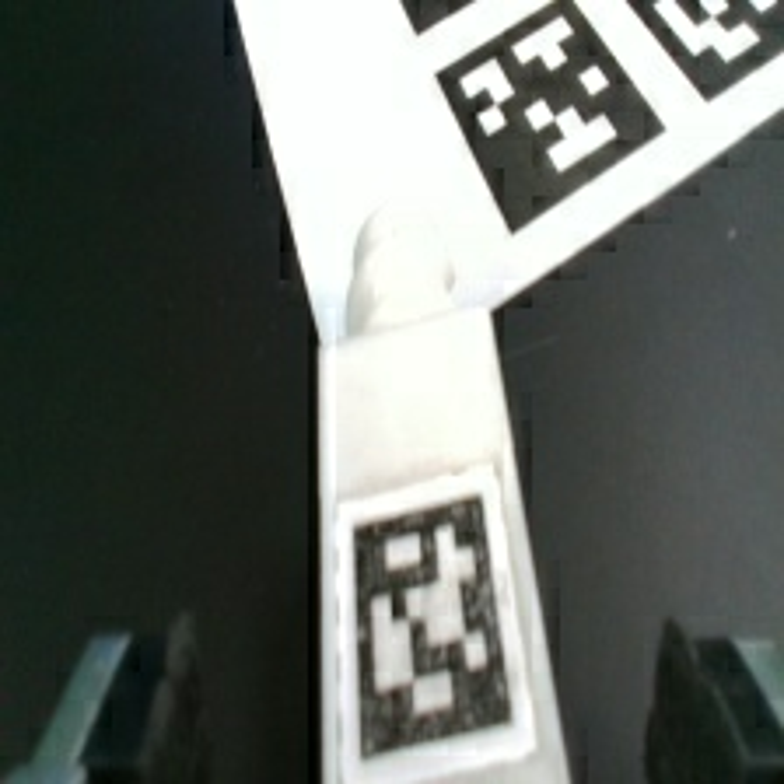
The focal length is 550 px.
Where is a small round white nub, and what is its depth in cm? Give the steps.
Location: (404, 274)
Endpoints: (355, 271), (449, 271)
Apparent size = 449 − 355 = 94 px
True size ≈ 1.9 cm
Depth = focal length × true size / apparent size = 550 × 1.9 / 94 = 11.1 cm
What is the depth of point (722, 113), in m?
0.151
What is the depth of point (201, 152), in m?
0.174
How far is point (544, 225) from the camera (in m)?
0.144
